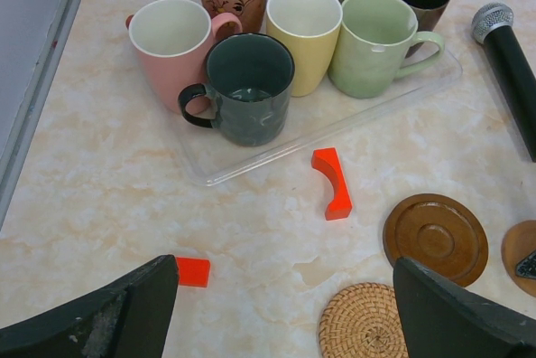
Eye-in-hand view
1. What's the distance between the gripper's fingertips and the small red block at (192, 272) in centimetres? Answer in a sentence.
Distance from the claw tips to the small red block at (192, 272) is estimated at 24.8 cm.
